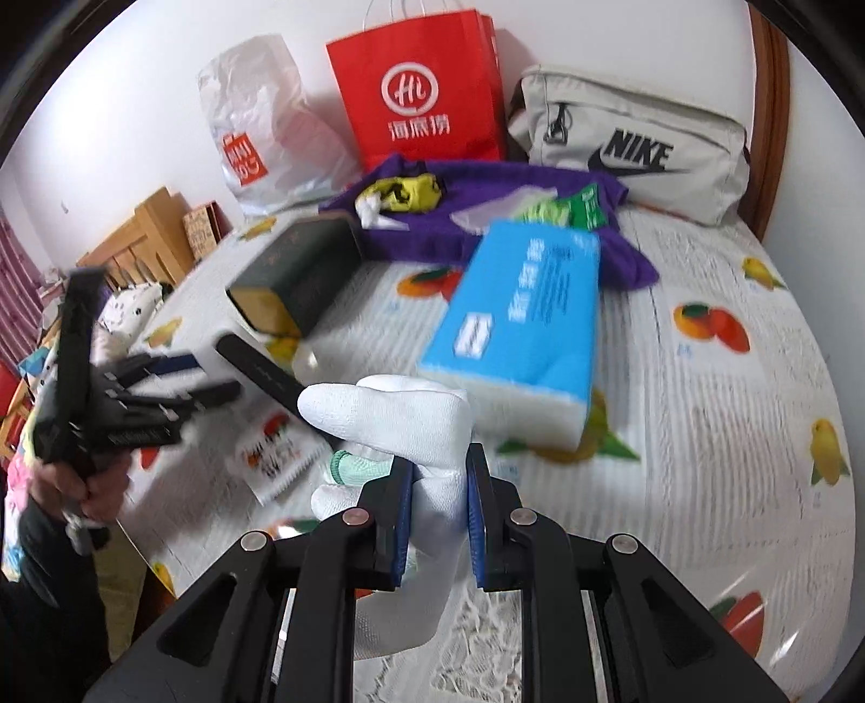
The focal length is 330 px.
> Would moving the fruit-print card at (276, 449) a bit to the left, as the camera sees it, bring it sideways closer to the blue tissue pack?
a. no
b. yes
a
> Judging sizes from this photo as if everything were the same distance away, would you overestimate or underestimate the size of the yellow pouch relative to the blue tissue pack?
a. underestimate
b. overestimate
a
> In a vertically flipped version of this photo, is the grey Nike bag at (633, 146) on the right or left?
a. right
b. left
a
